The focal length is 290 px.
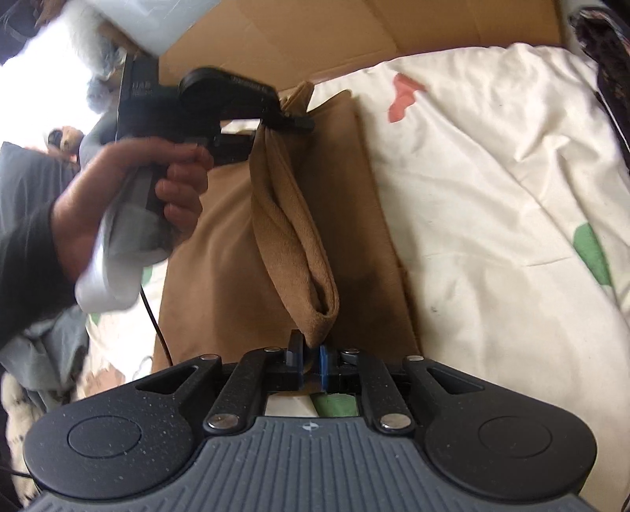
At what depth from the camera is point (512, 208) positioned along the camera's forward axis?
6.24 inches

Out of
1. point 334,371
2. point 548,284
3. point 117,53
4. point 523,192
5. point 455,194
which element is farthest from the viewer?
point 117,53

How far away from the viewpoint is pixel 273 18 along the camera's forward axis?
330 millimetres

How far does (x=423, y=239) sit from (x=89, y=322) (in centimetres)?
63.7

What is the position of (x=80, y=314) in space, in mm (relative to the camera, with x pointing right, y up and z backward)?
(-528, -114, -508)

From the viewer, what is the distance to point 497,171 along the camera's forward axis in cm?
17.2

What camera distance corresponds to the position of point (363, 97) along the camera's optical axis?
1.016 ft

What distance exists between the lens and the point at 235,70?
1.567 ft

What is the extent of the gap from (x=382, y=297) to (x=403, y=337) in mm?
30

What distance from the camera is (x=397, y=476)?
38mm

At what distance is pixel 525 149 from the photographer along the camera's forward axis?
168mm

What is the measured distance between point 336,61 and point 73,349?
0.74 meters

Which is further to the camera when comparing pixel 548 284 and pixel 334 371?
pixel 548 284

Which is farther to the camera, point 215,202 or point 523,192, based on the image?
point 215,202

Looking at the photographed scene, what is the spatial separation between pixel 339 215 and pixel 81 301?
0.22 m

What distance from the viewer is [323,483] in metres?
0.04

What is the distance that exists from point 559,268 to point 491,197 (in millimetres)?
73

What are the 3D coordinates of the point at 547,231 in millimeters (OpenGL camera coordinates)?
(143, 20, -133)

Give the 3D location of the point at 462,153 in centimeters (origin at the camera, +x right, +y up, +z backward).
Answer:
(12.1, 8.8, -19.8)

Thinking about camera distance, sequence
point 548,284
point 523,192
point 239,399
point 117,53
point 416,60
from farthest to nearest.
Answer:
point 117,53
point 416,60
point 523,192
point 548,284
point 239,399

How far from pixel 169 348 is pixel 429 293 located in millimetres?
274

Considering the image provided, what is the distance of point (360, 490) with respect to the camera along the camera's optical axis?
0.04m

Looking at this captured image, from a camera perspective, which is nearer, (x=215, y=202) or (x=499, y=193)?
(x=499, y=193)
